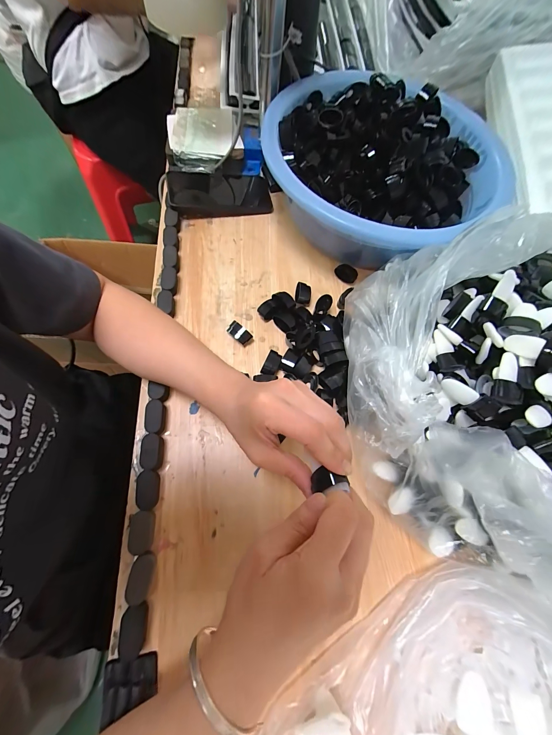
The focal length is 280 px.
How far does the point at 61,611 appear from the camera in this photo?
0.30m

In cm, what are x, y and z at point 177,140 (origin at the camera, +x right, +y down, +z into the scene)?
(-15.8, -36.4, 44.7)

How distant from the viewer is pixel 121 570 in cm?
26.8

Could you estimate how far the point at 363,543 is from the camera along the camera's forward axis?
17.7cm

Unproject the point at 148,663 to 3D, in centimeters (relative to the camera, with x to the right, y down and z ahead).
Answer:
(-11.0, 25.6, 24.1)

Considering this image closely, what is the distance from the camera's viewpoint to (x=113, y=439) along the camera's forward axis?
399 millimetres

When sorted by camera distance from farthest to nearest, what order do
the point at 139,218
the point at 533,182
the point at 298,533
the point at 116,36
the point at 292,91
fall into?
the point at 139,218 > the point at 116,36 > the point at 292,91 > the point at 533,182 > the point at 298,533

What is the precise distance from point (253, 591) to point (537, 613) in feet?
0.85

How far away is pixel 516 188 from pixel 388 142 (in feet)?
0.65

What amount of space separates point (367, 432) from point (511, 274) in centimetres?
26.5

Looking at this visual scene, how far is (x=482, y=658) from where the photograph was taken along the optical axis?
24.9 cm

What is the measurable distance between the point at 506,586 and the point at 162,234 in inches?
22.33

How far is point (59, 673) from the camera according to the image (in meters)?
0.63

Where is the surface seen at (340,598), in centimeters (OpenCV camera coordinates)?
(3.6, 13.0, 15.7)

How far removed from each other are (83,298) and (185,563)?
277 mm

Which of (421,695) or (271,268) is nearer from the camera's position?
(421,695)

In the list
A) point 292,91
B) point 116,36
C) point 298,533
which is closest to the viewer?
point 298,533

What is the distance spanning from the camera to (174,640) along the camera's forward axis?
0.25 m

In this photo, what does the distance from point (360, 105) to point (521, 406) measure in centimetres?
51.8

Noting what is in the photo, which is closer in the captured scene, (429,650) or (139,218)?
(429,650)

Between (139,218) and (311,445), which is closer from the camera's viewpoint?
(311,445)

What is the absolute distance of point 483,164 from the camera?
16.94 inches

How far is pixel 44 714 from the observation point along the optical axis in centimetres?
57.3
